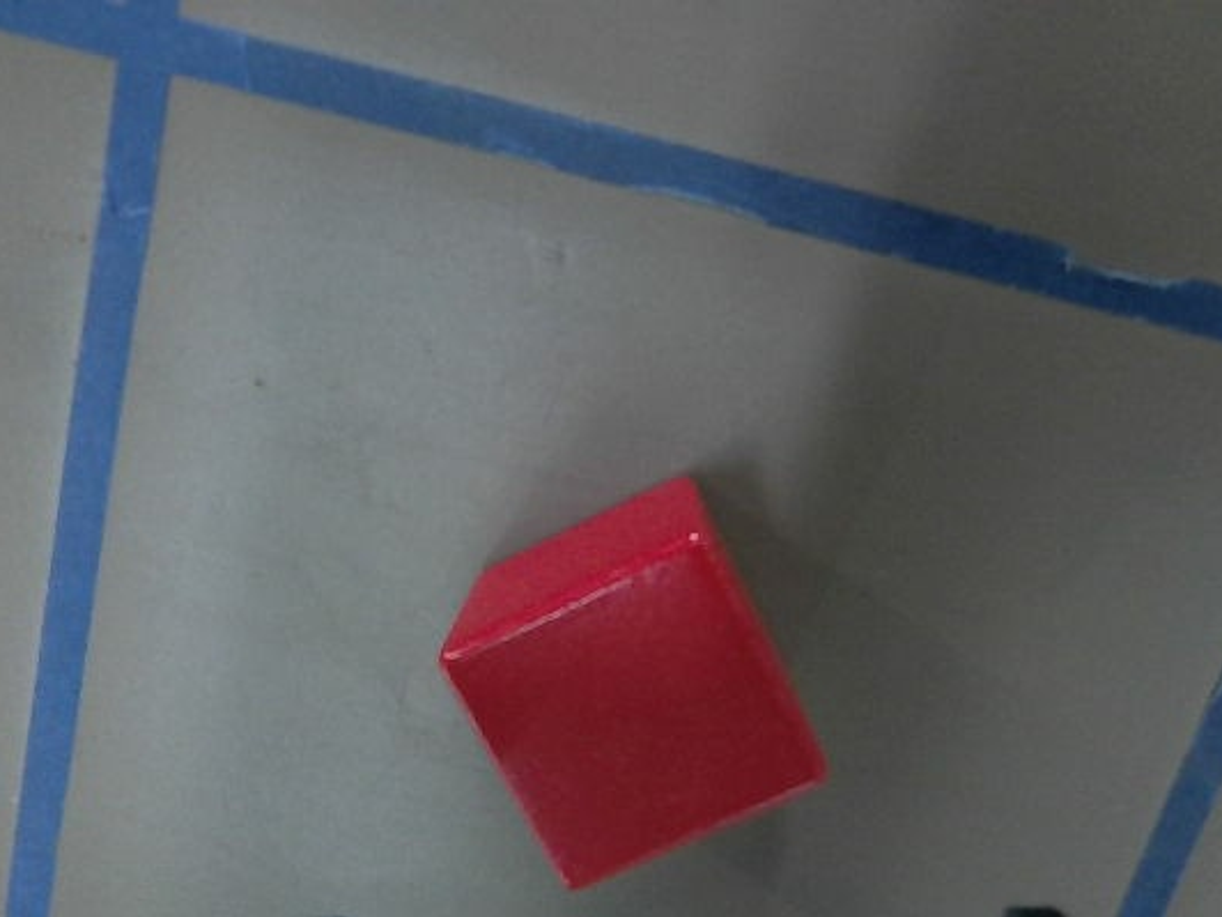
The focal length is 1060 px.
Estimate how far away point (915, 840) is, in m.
0.231
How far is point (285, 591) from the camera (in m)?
0.222
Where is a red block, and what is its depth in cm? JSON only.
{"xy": [612, 665], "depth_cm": 17.1}
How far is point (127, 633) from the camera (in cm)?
22.6
